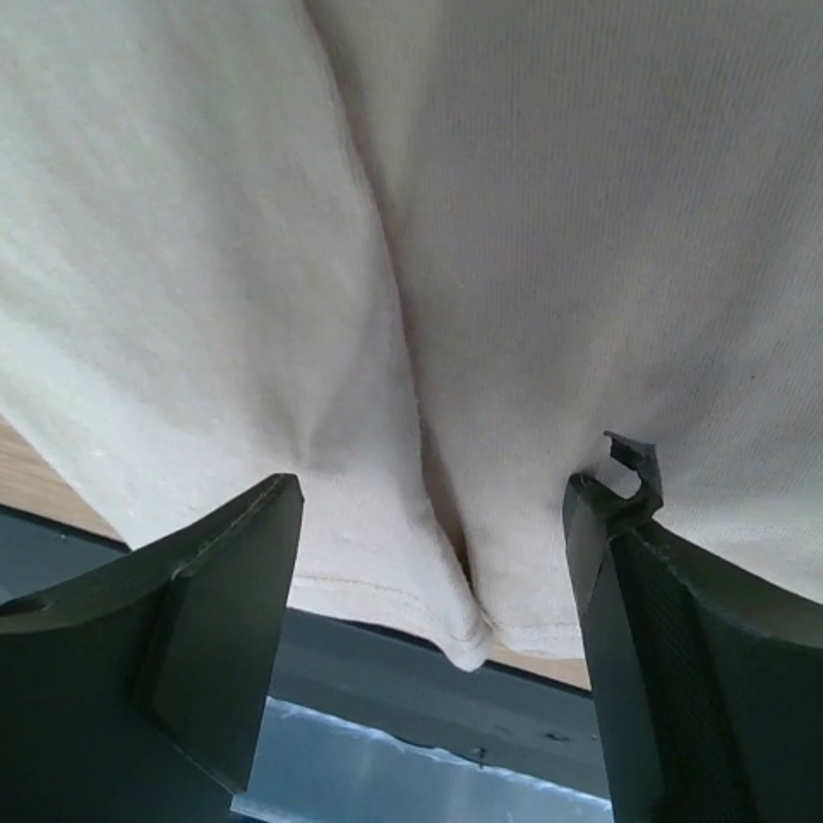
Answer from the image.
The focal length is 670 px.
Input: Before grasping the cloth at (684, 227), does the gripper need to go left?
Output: No
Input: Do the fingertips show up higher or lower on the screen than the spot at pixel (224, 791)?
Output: Higher
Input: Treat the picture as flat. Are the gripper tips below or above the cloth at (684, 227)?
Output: Below
